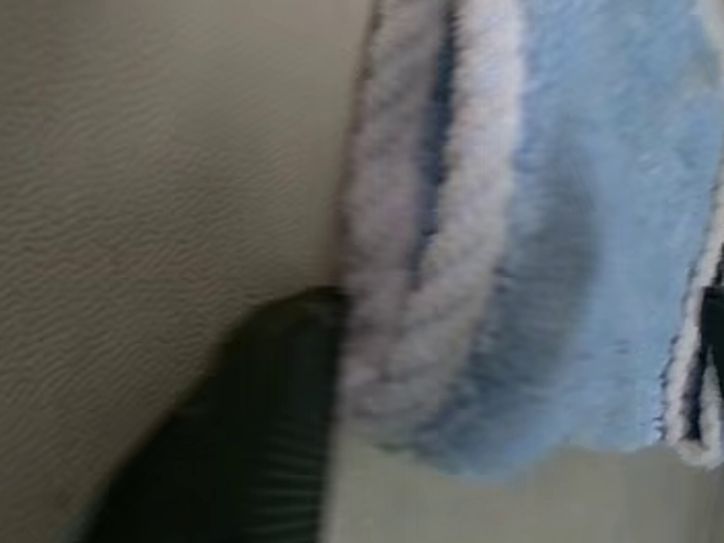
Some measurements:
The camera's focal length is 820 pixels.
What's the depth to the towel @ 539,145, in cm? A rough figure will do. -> Around 10 cm.
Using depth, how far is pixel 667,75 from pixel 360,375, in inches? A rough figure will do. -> I'd say 4 in.
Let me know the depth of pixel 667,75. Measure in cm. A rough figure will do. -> Pixel 667,75 sits about 15 cm away.
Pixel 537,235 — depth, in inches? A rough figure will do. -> Pixel 537,235 sits about 4 in away.
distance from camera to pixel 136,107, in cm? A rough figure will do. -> Its depth is about 8 cm.
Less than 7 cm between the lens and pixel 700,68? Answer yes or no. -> no
